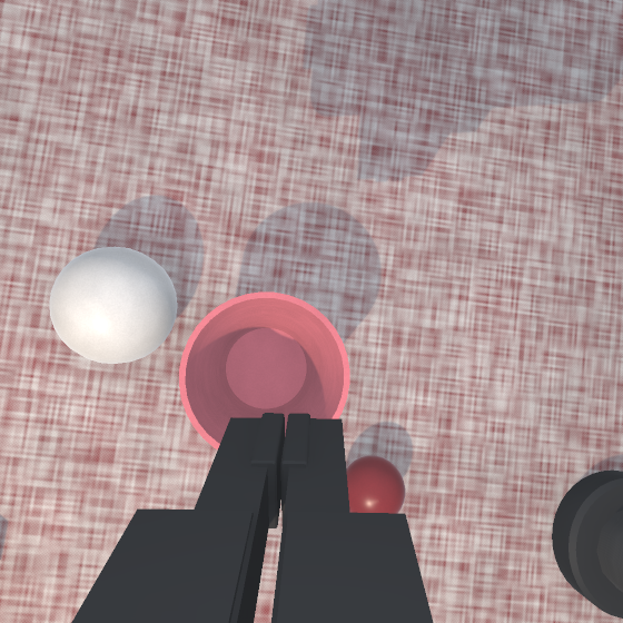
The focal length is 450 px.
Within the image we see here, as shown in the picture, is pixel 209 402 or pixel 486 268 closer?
pixel 209 402

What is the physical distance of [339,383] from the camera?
0.748ft

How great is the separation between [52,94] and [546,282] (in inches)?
14.16

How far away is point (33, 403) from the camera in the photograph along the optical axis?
0.280 meters

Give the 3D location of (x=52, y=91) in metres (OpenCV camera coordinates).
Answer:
(-0.170, -0.145, 0.295)

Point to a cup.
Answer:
(261, 364)

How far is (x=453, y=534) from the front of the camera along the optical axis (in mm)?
300

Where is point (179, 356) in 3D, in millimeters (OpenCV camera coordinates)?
(-86, 29, 291)

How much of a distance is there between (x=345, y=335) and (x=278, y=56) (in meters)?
0.199

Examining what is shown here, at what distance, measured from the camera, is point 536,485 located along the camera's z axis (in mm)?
308

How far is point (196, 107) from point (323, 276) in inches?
5.63

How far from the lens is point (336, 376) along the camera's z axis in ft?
0.767

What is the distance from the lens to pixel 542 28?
33.2 cm

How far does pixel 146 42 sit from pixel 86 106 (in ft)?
0.195

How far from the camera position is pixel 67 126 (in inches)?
11.58

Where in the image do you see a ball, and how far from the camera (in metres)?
(375, 485), 0.259 metres

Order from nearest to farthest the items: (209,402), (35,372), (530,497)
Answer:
(209,402) < (35,372) < (530,497)

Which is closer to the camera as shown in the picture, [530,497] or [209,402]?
[209,402]

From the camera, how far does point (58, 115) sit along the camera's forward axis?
0.965ft
